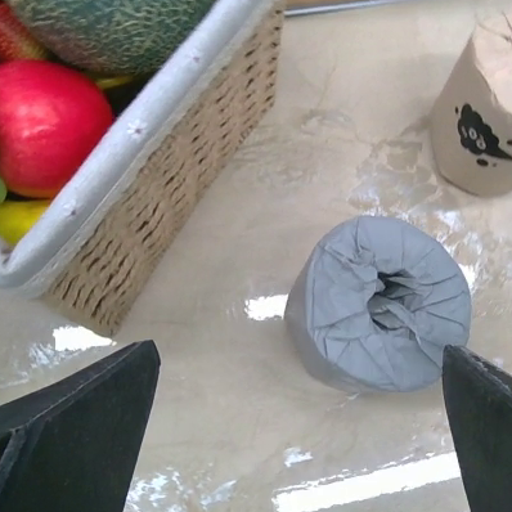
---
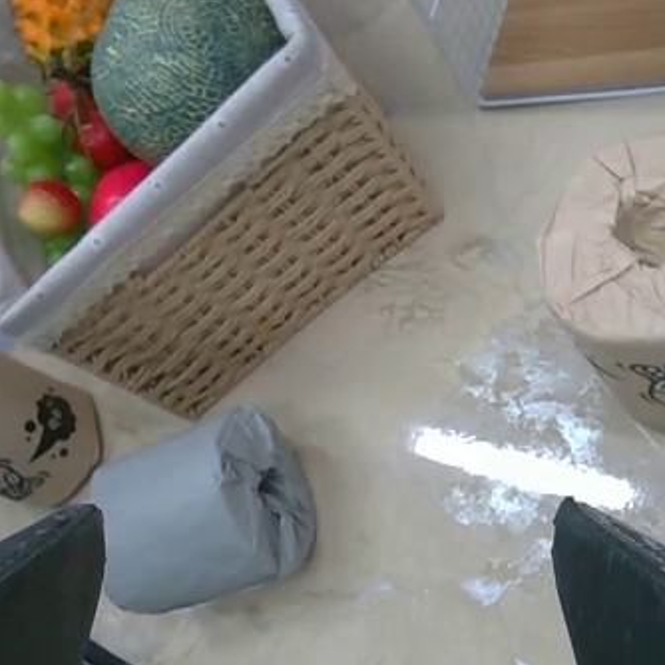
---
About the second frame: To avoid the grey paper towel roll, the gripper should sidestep right.
